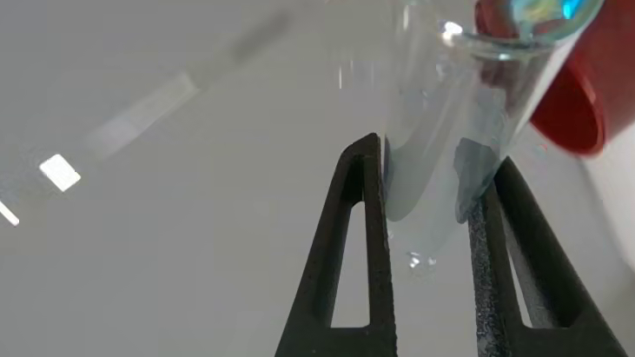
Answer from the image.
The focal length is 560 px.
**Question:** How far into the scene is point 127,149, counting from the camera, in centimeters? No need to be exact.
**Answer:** 40 centimeters

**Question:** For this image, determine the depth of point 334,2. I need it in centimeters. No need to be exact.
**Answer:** 39 centimeters

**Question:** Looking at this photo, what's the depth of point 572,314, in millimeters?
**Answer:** 80 millimeters

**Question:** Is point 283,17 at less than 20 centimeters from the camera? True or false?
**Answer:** false

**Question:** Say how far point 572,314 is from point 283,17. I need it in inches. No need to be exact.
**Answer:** 13 inches

